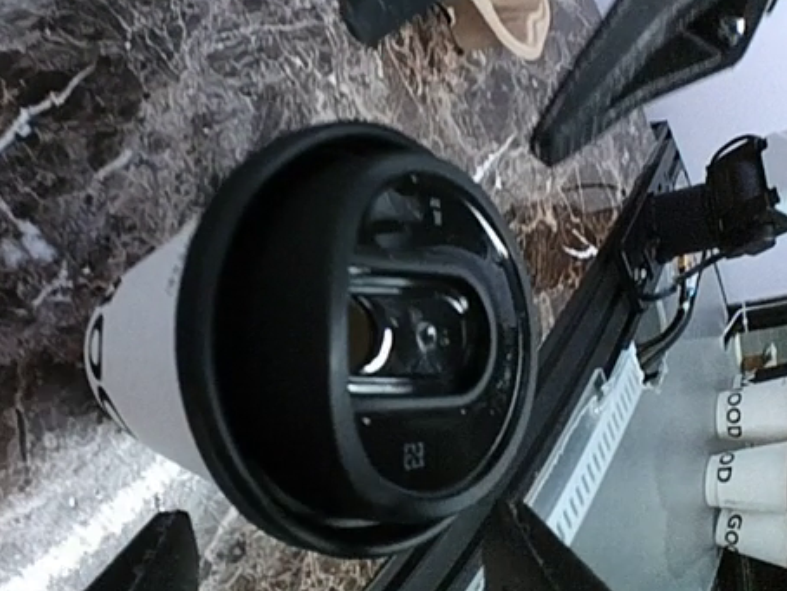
the black lid at (345, 463) distance to camera: 85 mm
wrist frame vert delta from the tool axis to the black lid at (345, 463): 19 mm up
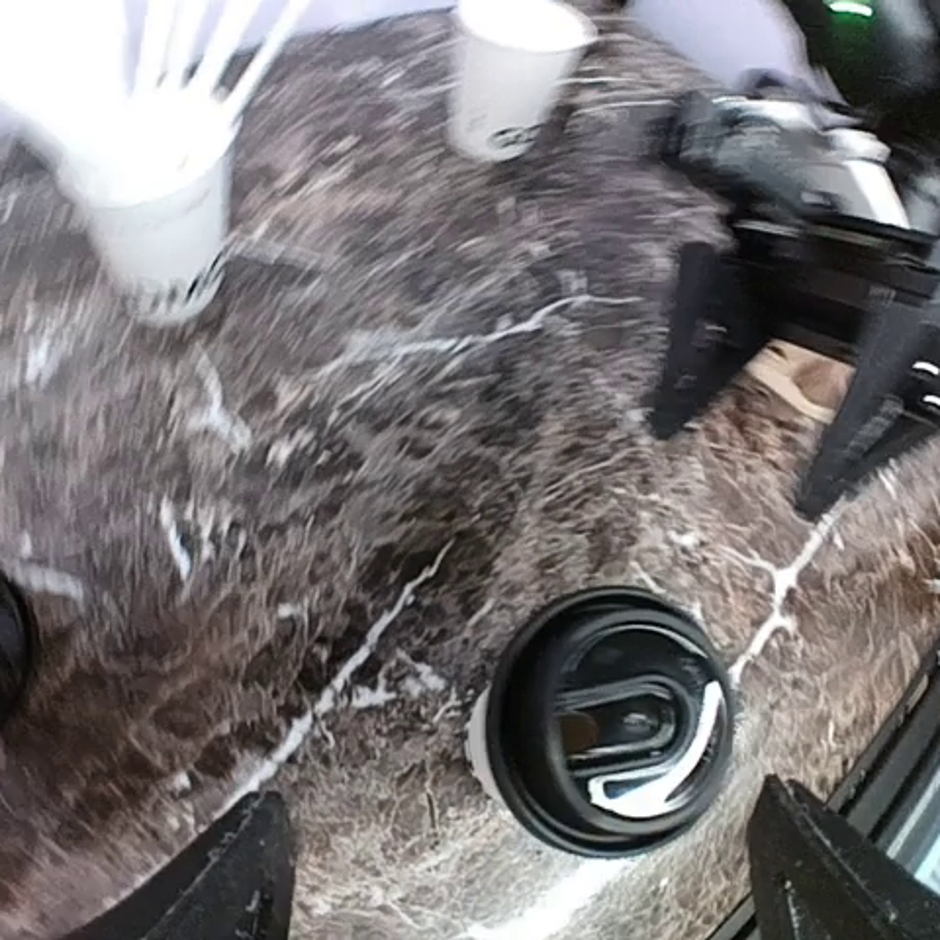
the cup at (517, 47) distance to camera: 372 mm
wrist frame vert delta from the tool axis to the cup at (517, 47): 185 mm up
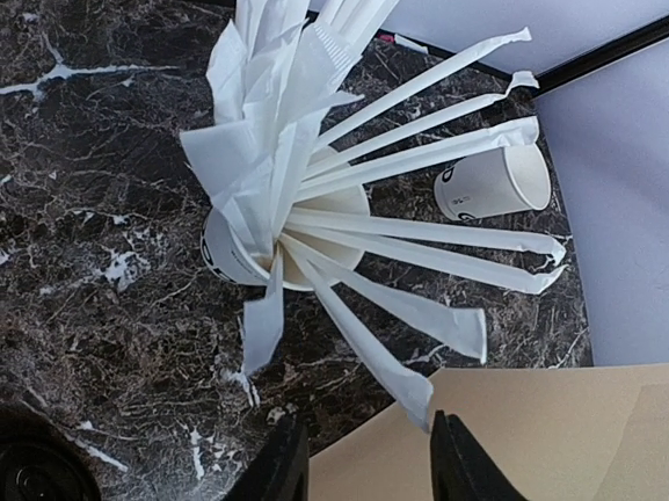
the lidless white cup at (501, 181) distance to camera: 367 mm
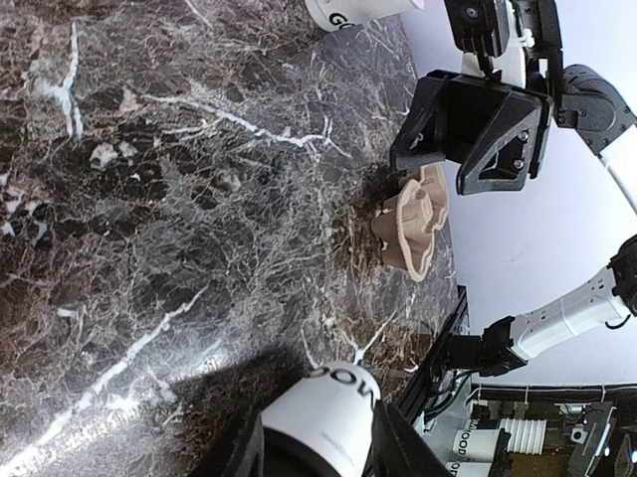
the cup at (334, 15) distance to camera: 310 mm
